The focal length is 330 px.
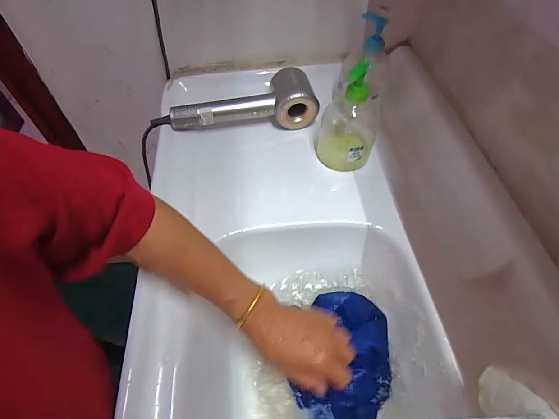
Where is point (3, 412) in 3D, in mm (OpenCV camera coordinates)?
(-151, 110, 174)

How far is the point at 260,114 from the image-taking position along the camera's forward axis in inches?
22.45

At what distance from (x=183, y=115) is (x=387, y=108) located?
1.202 ft

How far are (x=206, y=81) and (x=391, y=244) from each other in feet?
1.506

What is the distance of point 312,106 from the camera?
0.562 metres

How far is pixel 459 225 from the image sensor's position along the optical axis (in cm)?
67.0

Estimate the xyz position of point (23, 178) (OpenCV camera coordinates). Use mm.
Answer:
(-179, -22, 216)

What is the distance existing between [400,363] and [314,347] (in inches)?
6.49

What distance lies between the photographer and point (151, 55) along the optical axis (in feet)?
1.951

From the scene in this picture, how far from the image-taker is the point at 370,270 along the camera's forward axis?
1.698ft

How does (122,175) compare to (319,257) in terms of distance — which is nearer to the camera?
(122,175)

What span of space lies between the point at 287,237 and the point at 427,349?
0.224 meters

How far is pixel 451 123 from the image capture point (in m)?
0.589

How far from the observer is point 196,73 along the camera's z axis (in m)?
0.653

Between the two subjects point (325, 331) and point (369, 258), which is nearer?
point (325, 331)

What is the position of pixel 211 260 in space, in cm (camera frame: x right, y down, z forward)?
(-7.5, 5.5, 35.6)

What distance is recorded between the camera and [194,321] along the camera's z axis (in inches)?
17.71

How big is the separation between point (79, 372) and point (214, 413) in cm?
24.9

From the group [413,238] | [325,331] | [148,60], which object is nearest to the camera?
[325,331]

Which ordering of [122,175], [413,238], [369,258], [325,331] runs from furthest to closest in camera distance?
[413,238]
[369,258]
[325,331]
[122,175]

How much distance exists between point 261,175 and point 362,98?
0.281 metres

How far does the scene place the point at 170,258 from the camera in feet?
1.115
